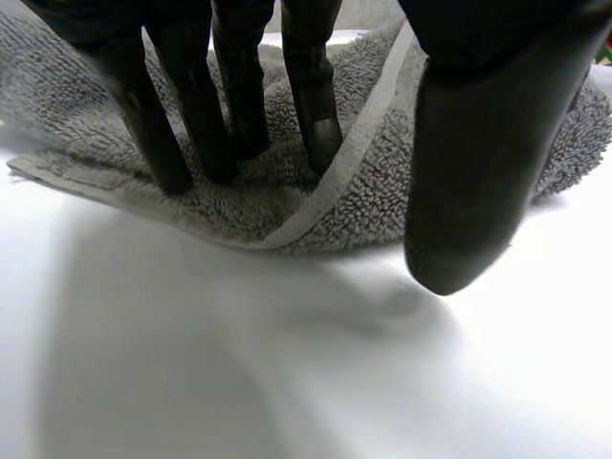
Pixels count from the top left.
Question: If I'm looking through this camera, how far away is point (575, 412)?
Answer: Approximately 9.2 cm

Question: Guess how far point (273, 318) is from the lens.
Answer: Approximately 11.0 cm

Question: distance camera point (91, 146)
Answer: Approximately 16.6 cm

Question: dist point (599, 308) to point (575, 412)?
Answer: Approximately 3.9 cm

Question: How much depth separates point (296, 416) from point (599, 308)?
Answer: Approximately 2.5 cm

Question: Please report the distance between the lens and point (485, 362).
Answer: Approximately 10.1 cm

